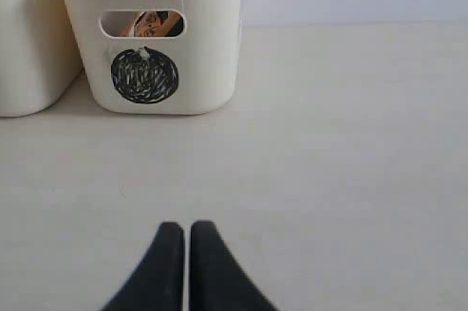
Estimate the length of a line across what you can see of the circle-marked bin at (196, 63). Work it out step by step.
Real size ≈ 16.2 cm
Opposite edges: (71, 18), (241, 18)
Apparent size = 241 - 71 = 170 px
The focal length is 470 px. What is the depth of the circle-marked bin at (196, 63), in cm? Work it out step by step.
Depth = focal length × real size / apparent size = 470 × 16.2 / 170 = 44.8 cm
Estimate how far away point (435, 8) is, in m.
0.625
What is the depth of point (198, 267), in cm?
9.2
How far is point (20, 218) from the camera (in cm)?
38.2
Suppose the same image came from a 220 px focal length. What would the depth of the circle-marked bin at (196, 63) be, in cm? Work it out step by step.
Depth = focal length × real size / apparent size = 220 × 16.2 / 170 = 21.0 cm
